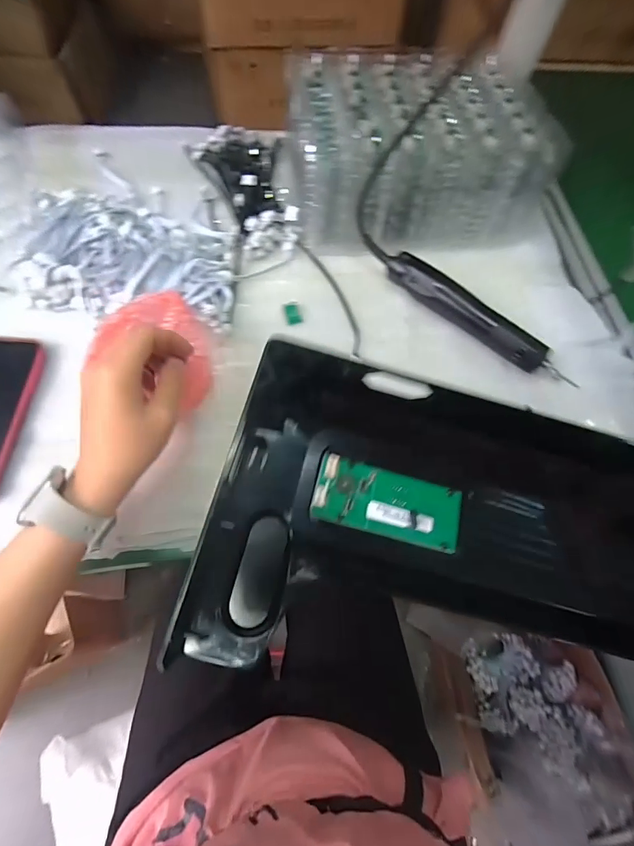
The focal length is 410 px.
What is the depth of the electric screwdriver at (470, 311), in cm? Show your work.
Edge pixels: (390, 259), (577, 386)
Actual size parallel to the image plane ≈ 24.8 cm
Apparent size = √((577 - 390)² + (386 - 259)²) = 226 px
Distance from the camera = focal length × actual size / apparent size = 410 × 24.8 / 226 = 45.0 cm
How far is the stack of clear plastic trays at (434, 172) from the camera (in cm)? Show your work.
Edge pixels: (289, 152), (570, 152)
Actual size parallel to the image plane ≈ 34.7 cm
Apparent size = 570 - 289 = 281 px
Distance from the camera = focal length × actual size / apparent size = 410 × 34.7 / 281 = 50.6 cm
